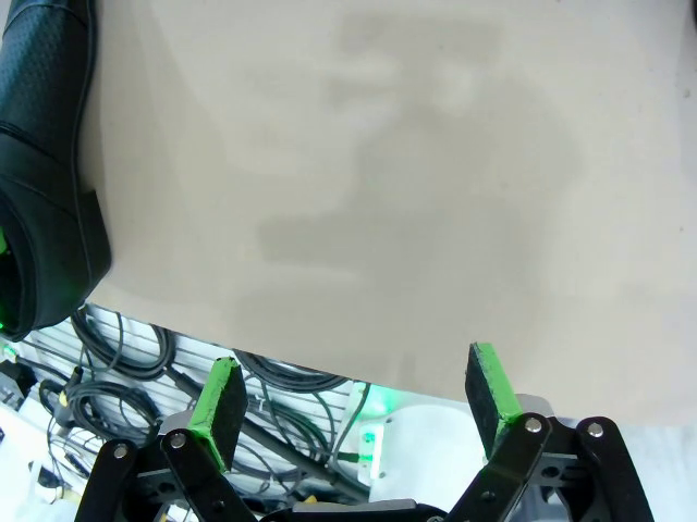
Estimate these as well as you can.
Which sits further from the lens, the spot at (667, 140) or the spot at (577, 411)?
the spot at (577, 411)
Between the spot at (358, 228) and the spot at (350, 408), which is nearer the lens?
the spot at (358, 228)
Quick one: the spot at (506, 496) or the spot at (313, 234), which is farther out from the camera?
the spot at (313, 234)
Tell me the distance from the viewpoint to the spot at (474, 210).
about 21.1 cm
Find the distance between the spot at (350, 408) and the spot at (358, 228).
about 34.6 cm
Compute the norm of the vector from the spot at (577, 411) to the spot at (667, 140).
about 22.4 cm
